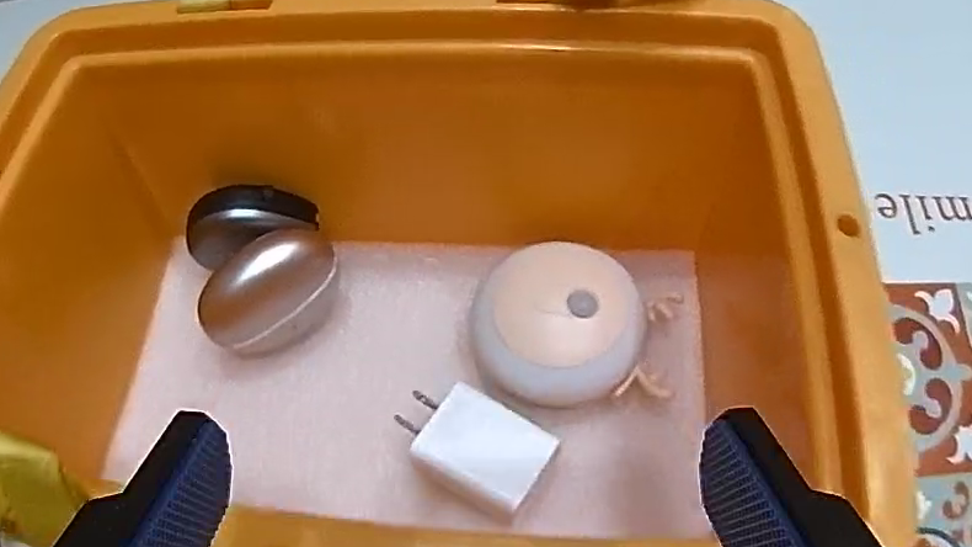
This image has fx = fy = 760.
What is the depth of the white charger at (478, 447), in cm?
28.3
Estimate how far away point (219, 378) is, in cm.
32.7
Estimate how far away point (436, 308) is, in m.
0.338
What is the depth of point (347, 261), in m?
0.355
